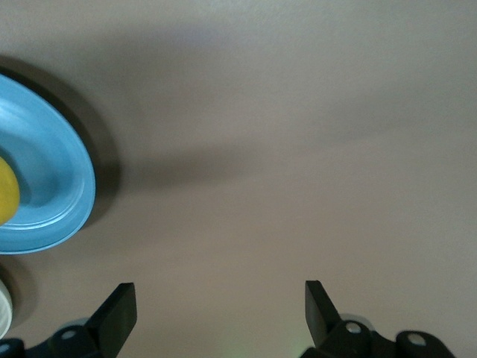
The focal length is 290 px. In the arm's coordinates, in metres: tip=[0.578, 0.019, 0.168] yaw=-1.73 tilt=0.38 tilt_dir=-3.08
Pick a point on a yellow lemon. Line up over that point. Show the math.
Yellow lemon: pixel (9, 184)
Where the gripper would land: (214, 160)
Gap right in the image ≈ -0.193 m
Gap up in the image ≈ 0.000 m
Image right, in the arm's axes = (cos(yaw), sin(yaw)) = (cos(-1.73), sin(-1.73)) = (-0.159, -0.987)
Image up, in the arm's axes = (-sin(yaw), cos(yaw)) = (0.987, -0.159)
Move = gap right * image right + gap up * image up = -0.193 * (-0.159, -0.987) + 0.000 * (0.987, -0.159) = (0.031, 0.190) m
Target = tip + move = (0.578, 0.019) + (0.031, 0.190) = (0.609, 0.209) m
Distance to move = sqrt(0.031^2 + 0.190^2) = 0.193 m
Lined up to begin with (within 0.02 m)? 0.193 >= 0.02, so no
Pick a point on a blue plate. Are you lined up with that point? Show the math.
Blue plate: pixel (47, 156)
Where the gripper would land: (214, 160)
Gap right in the image ≈ -0.167 m
Gap up in the image ≈ 0.017 m
Image right, in the arm's axes = (cos(yaw), sin(yaw)) = (cos(-1.73), sin(-1.73)) = (-0.159, -0.987)
Image up, in the arm's axes = (-sin(yaw), cos(yaw)) = (0.987, -0.159)
Move = gap right * image right + gap up * image up = -0.167 * (-0.159, -0.987) + 0.017 * (0.987, -0.159) = (0.043, 0.162) m
Target = tip + move = (0.578, 0.019) + (0.043, 0.162) = (0.621, 0.181) m
Distance to move = sqrt(0.043^2 + 0.162^2) = 0.168 m
Lined up (within 0.02 m)? 0.168 >= 0.02, so no
